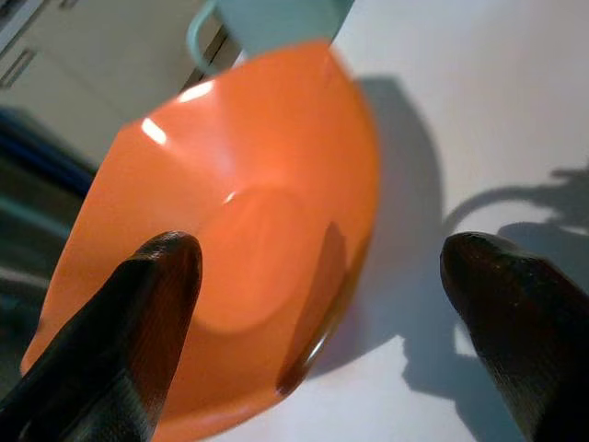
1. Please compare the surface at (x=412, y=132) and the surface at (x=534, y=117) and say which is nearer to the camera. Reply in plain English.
Measured from the camera, the closer of the surface at (x=412, y=132) and the surface at (x=534, y=117) is the surface at (x=534, y=117).
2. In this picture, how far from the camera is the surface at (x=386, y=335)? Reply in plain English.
From the look of it, the surface at (x=386, y=335) is 150 mm from the camera.
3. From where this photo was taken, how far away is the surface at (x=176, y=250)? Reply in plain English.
Relative to the camera, the surface at (x=176, y=250) sits at a depth of 85 mm.
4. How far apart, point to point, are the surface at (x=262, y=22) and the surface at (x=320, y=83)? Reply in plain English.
In the real scene, the surface at (x=262, y=22) and the surface at (x=320, y=83) are separated by 102 mm, point to point.
